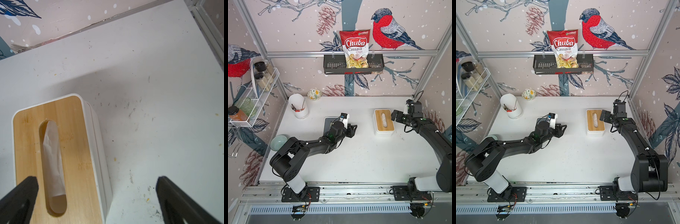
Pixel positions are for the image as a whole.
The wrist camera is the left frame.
fingertip-to-white tissue paper at (52, 159) distance - 108 mm.
range to the lid at (76, 147) from gripper tips - 80 mm.
